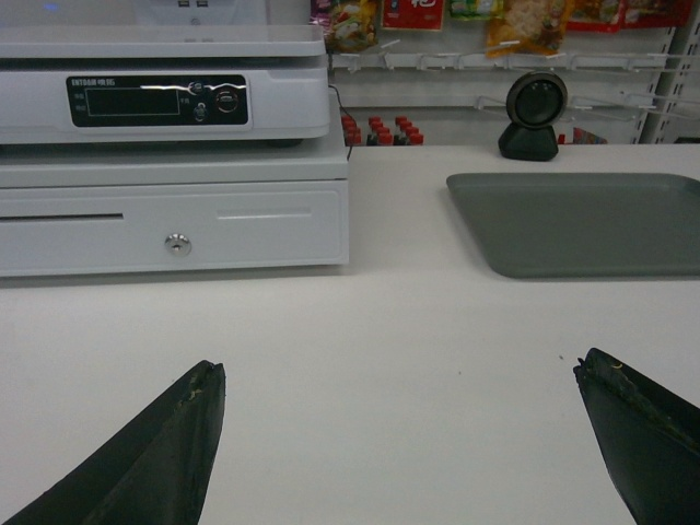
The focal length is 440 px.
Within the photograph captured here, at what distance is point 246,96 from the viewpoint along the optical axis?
33.4 cm

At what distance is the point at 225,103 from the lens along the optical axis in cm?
33.4

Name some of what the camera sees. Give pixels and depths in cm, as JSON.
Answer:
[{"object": "white cash drawer", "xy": [176, 224], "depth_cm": 37.4}, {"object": "white scale", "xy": [165, 92], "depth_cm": 32.7}]

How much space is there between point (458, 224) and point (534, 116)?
0.335m

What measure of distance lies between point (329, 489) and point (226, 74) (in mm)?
291

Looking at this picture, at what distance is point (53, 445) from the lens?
0.817 ft

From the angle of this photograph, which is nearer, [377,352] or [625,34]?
[377,352]

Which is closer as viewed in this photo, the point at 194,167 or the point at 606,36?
the point at 194,167

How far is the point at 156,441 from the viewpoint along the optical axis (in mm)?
72

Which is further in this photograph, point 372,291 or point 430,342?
point 372,291

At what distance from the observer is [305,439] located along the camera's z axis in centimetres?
25.4

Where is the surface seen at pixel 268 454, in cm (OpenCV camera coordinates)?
(-4.9, 10.3, 24.5)

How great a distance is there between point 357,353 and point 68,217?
10.59 inches

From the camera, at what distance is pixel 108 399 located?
0.279m

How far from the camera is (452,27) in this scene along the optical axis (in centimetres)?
111.2

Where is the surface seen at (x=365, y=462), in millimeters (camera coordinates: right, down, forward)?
(5, 105, 240)

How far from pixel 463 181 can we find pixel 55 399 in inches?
20.46

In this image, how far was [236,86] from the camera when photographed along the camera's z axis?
33.1 cm
